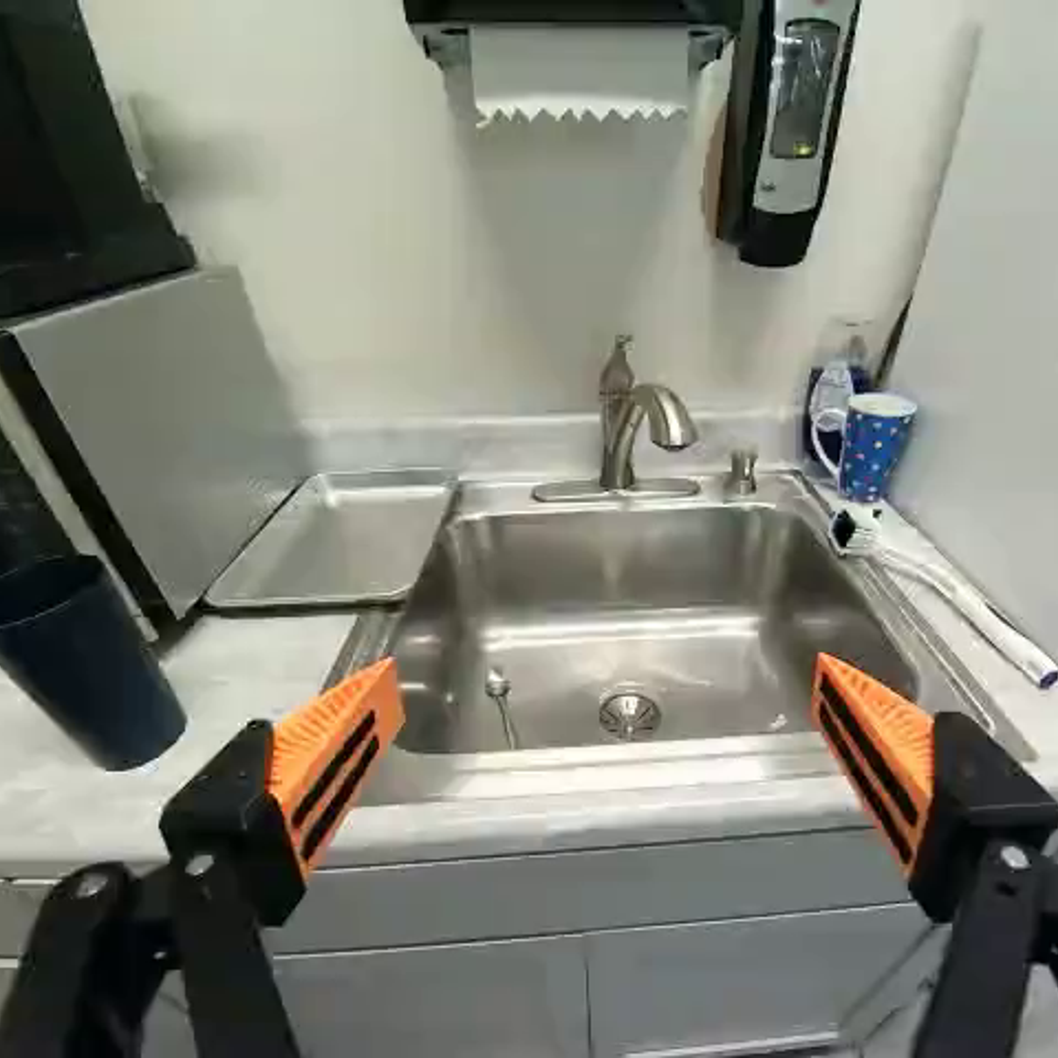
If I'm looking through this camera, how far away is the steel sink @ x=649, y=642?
The camera is 84.3 cm from the steel sink @ x=649, y=642.
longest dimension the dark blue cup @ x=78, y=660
About 18.2 cm.
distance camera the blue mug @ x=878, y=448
Roughly 74.2 cm.
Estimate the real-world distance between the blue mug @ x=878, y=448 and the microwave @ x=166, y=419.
About 86.3 cm apart.
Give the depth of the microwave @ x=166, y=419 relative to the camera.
53.3 cm from the camera.
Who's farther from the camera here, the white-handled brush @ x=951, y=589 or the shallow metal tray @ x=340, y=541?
Looks like the shallow metal tray.
